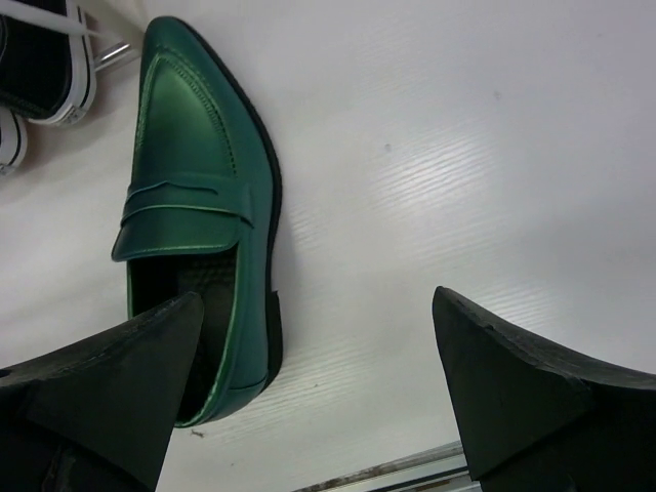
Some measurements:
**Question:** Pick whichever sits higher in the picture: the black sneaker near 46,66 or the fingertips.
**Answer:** the black sneaker near 46,66

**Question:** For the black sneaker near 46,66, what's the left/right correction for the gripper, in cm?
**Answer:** 19.5 cm to the left

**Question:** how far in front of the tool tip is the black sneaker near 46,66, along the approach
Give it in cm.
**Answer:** 20.1 cm

